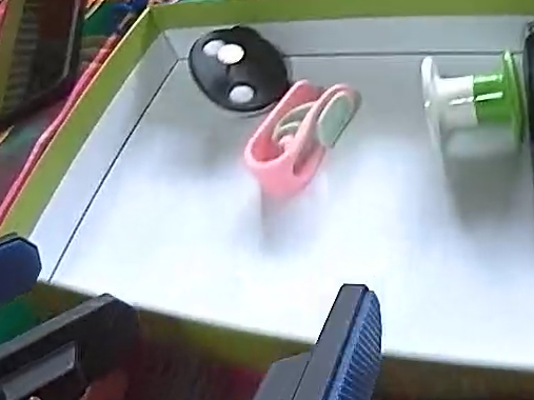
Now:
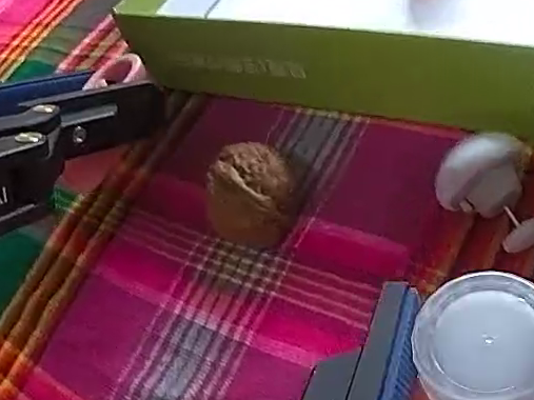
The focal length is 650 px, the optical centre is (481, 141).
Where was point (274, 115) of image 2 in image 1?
[146, 356]
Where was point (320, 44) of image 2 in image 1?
[161, 321]
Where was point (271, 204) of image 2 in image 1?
out of view
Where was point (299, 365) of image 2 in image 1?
out of view
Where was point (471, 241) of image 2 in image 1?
out of view
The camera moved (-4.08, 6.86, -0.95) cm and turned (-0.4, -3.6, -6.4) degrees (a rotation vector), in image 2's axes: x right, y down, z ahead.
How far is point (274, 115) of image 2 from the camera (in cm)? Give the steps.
Match in image 1: (146, 356)
Lens distortion: too large to triangulate
Depth ≈ 21.1 cm
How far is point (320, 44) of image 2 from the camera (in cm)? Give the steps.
Match in image 1: (161, 321)
Lens distortion: too large to triangulate
Depth ≈ 18.2 cm
